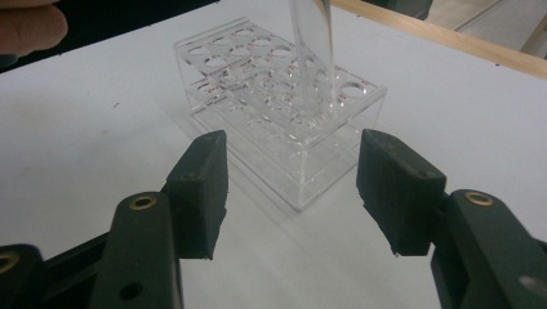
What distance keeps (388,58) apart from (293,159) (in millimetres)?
243

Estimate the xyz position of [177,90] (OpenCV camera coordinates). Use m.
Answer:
(-0.107, -0.071, 0.312)

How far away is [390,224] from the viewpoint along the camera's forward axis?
0.08 meters

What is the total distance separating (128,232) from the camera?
6.2 cm

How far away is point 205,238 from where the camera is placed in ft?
0.26

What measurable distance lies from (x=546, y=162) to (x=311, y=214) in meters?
0.21

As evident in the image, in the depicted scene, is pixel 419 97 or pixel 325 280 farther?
pixel 419 97

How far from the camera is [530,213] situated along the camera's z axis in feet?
0.68

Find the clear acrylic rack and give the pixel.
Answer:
(284, 121)

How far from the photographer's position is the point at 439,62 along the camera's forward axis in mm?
342

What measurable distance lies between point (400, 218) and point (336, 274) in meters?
0.12

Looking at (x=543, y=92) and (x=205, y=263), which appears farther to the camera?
(x=543, y=92)

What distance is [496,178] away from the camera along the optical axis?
0.23 metres

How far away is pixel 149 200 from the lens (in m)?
0.07

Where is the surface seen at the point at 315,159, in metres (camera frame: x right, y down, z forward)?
(0.030, 0.003, 0.202)

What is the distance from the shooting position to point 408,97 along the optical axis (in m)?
0.30

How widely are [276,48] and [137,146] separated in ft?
0.50
